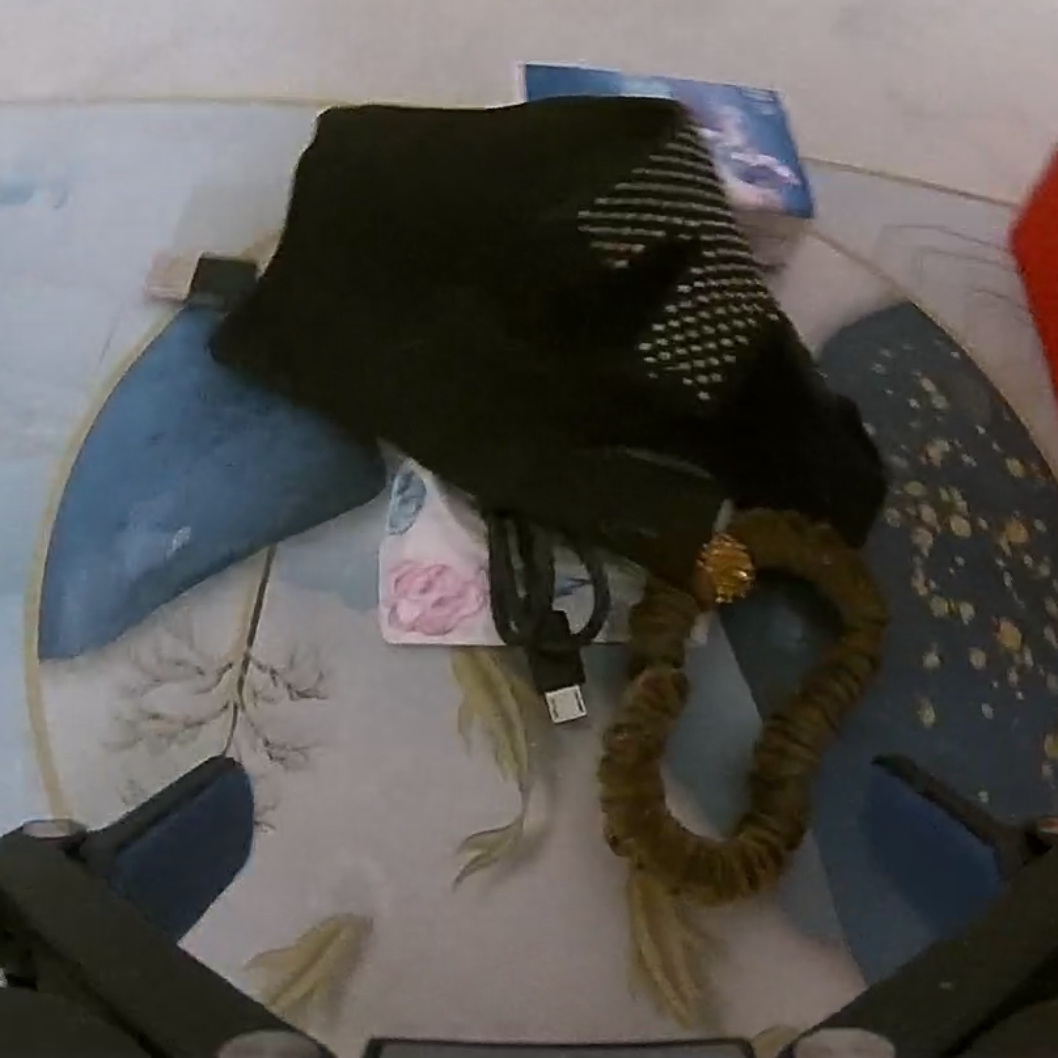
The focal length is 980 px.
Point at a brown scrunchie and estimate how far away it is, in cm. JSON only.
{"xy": [710, 870], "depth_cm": 16.7}
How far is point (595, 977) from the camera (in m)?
0.164
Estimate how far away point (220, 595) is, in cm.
18.9
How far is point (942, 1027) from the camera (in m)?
0.061
